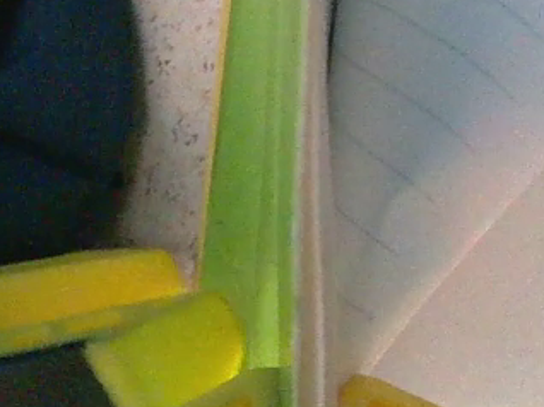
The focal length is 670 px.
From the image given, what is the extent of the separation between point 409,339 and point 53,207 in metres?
0.122

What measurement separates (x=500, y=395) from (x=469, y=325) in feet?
0.056

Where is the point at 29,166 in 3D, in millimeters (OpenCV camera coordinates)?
(-75, -12, 211)

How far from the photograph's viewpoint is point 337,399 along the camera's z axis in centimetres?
8.1

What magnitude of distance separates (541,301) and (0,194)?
157mm

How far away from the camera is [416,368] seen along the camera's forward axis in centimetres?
16.8

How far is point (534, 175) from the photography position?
137 mm

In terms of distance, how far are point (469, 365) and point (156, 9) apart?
14.3 cm

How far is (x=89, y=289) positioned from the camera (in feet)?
0.635

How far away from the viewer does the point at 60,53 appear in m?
0.210

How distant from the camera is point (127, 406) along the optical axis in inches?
4.60

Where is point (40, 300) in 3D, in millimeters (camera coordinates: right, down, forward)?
(-63, 26, 188)

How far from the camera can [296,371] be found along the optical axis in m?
0.078

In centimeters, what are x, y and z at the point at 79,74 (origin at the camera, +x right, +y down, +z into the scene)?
(-6.1, -4.1, 21.2)

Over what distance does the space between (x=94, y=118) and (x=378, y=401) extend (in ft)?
0.527

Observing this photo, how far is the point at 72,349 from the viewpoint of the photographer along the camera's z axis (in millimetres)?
114

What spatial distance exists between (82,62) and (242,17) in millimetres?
59

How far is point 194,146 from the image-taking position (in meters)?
0.213
